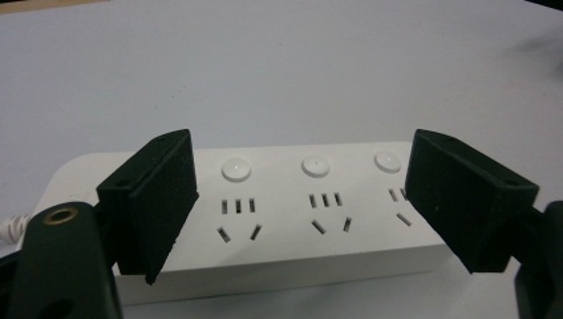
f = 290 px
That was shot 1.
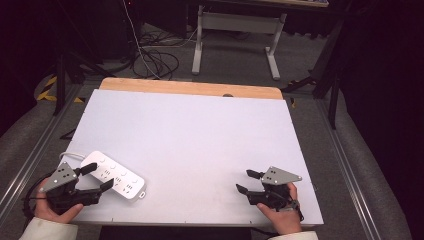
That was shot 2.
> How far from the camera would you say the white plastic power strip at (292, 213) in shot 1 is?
13.7 cm
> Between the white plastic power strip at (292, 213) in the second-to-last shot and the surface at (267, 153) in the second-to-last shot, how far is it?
4.1 cm
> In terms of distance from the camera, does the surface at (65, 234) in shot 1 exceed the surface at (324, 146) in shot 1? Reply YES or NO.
NO
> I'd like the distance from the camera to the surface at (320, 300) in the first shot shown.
14.0 cm
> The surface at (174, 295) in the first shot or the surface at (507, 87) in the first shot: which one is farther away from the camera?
the surface at (507, 87) in the first shot
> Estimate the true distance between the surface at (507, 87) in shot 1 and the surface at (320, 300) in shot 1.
30.4 cm
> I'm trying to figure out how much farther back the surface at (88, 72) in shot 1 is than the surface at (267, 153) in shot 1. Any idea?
10.0 cm
